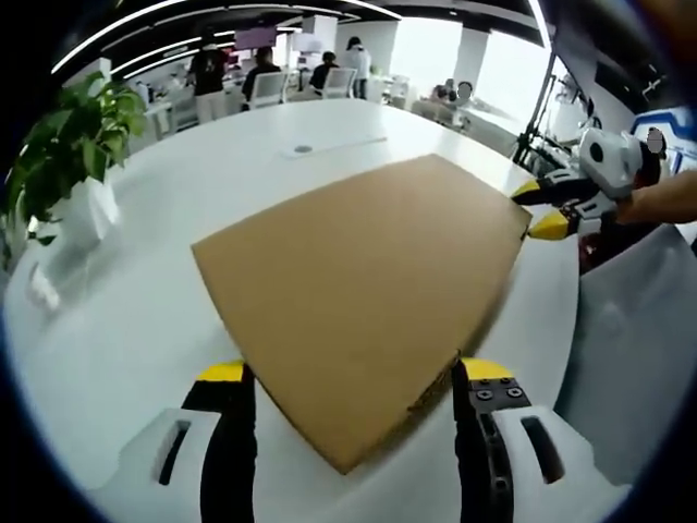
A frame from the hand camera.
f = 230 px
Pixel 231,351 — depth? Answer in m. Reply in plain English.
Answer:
The z-distance from the camera to pixel 231,351 is 0.171 m.
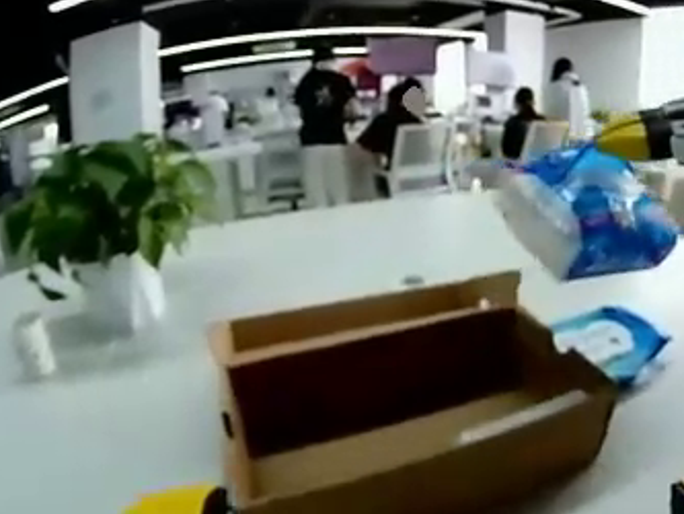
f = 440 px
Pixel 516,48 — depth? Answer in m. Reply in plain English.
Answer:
The z-distance from the camera to pixel 516,48 is 6.023 m.
